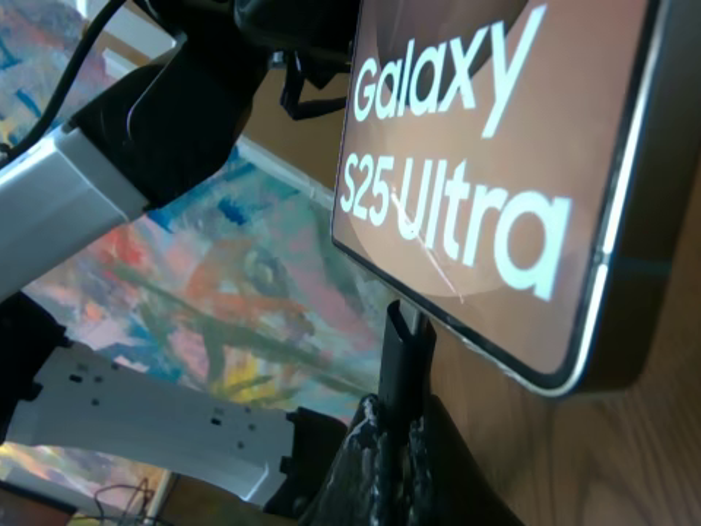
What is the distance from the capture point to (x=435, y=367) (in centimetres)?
57.9

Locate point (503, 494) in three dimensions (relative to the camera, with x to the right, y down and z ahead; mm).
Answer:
(133, 201, 401)

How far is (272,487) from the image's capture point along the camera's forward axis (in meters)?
0.394

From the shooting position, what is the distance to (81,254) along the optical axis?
41.51 inches

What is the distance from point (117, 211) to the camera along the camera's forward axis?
0.243 meters

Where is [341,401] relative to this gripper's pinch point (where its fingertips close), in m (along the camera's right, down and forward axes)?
(-0.030, 0.339, 1.195)

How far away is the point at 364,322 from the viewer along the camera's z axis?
1.110m

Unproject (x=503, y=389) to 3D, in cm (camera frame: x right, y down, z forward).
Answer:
(15.2, 12.5, 46.0)

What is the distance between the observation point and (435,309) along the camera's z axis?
0.220 feet

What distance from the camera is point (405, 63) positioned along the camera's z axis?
0.081m

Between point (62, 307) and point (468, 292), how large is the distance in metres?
1.308

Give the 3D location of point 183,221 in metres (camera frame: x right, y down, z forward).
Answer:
(-0.331, -0.083, 0.975)

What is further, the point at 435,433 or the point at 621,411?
the point at 621,411

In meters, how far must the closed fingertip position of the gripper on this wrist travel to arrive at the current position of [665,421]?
0.310

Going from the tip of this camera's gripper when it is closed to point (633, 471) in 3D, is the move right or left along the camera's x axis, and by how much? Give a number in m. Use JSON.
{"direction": "right", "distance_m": 0.189}

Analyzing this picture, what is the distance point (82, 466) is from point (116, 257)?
0.835 m

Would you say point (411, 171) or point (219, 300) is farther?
point (219, 300)

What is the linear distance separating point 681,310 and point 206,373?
3.753 ft

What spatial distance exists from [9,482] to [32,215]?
1438mm

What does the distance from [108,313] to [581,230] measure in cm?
127.0

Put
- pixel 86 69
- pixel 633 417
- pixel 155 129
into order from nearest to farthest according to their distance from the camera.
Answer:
1. pixel 155 129
2. pixel 633 417
3. pixel 86 69

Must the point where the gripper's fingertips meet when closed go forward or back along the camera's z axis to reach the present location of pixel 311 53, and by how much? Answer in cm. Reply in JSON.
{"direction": "forward", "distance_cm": 4.6}

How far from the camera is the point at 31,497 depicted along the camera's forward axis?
1320 mm

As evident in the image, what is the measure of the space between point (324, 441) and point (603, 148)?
423 mm

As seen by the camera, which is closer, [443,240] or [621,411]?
[443,240]

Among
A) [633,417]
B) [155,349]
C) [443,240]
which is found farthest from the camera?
[155,349]

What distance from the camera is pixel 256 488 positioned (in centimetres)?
39.2
